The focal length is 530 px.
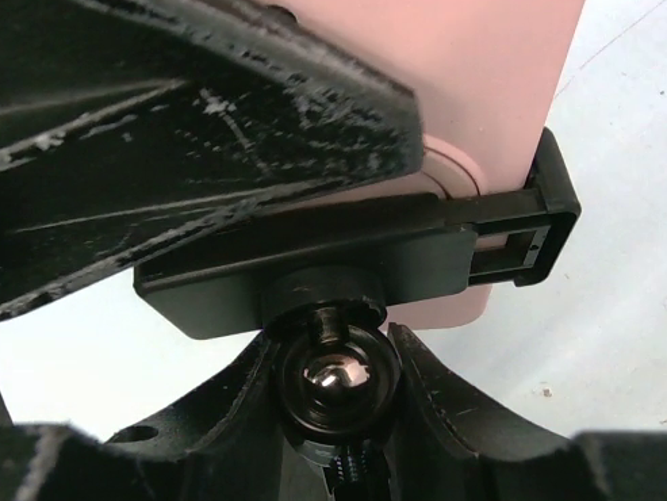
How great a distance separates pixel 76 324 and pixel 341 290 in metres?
0.259

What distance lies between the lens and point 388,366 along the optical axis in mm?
114

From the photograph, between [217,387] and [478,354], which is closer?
[217,387]

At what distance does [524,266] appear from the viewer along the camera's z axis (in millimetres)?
133

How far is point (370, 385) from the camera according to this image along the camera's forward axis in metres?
0.097

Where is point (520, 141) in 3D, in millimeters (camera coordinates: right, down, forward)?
(38, -22, 109)

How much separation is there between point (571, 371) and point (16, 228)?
0.265m

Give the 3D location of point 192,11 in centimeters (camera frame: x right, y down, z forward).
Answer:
(-1.6, -2.8, 6.3)

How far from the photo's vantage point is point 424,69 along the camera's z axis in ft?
0.305

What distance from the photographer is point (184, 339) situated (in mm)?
308

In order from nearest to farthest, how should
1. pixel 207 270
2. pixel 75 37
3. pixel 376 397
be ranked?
pixel 75 37
pixel 376 397
pixel 207 270

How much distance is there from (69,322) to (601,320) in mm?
309

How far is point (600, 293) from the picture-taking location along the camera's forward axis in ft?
0.944

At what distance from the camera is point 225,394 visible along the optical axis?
0.101 meters

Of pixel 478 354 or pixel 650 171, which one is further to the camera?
pixel 650 171

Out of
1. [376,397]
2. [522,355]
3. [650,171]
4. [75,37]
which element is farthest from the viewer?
[650,171]

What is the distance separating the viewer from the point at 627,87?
0.346 metres

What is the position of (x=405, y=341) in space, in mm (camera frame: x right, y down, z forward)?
(17, 22, 127)

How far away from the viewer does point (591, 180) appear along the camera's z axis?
31.9 centimetres

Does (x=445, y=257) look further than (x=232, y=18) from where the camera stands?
Yes

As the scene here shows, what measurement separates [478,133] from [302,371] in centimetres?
5.9

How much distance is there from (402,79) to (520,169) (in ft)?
0.126
